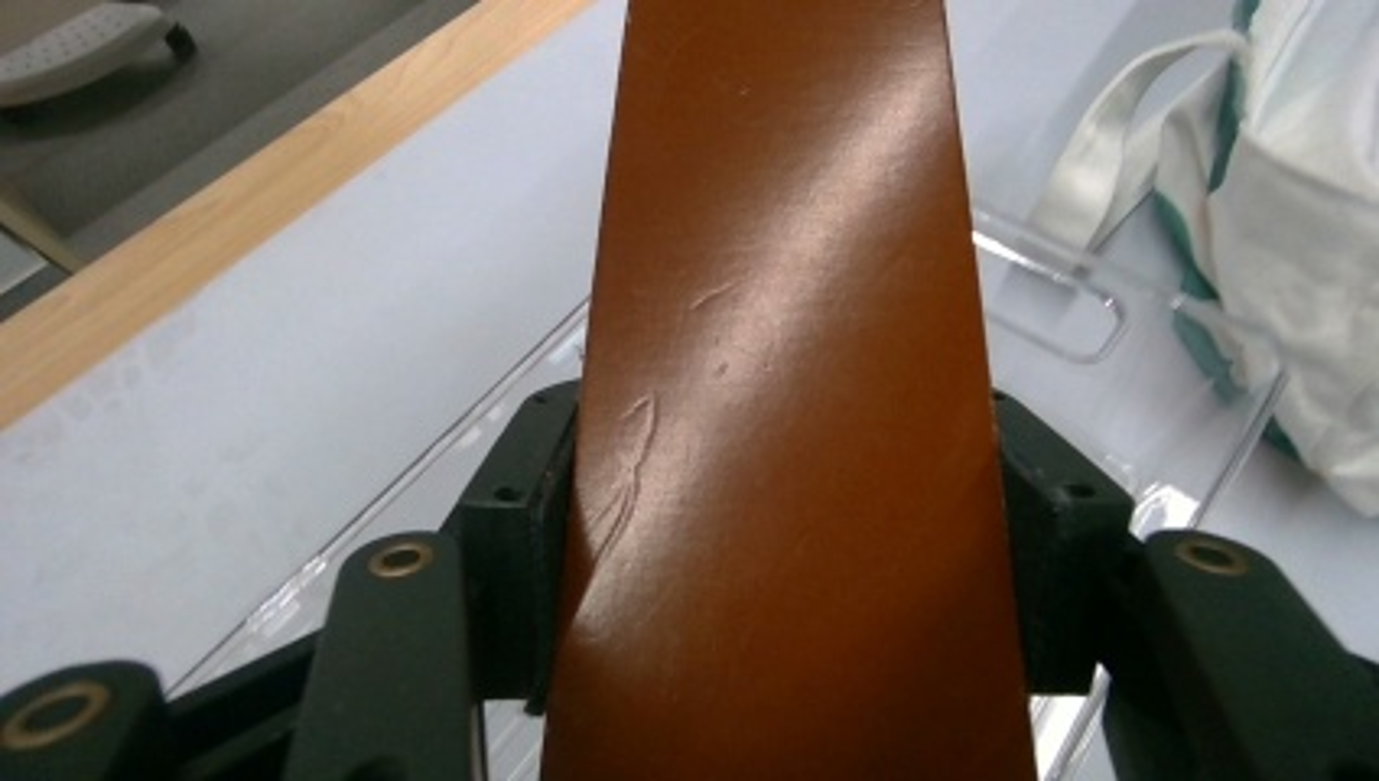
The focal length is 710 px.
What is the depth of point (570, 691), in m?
0.074
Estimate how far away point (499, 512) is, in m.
0.072
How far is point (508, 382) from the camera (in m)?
0.280
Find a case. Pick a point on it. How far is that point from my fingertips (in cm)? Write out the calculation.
Where the fingertips would meet: pixel (750, 437), depth ≈ 11.4 cm
Case: pixel (782, 327), depth ≈ 8.7 cm
Forward = object depth - fingertip depth = 8.7 - 11.4 = -2.7 cm
Right of the fingertips ≈ 0.2 cm
Down from the fingertips ≈ -1.5 cm
Straight-line distance = sqrt(forward^2 + right^2 + down^2) = sqrt((-2.7)^2 + 0.2^2 + (-1.5)^2) = 3.1 cm
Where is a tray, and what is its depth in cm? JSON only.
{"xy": [1058, 307], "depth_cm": 27.3}
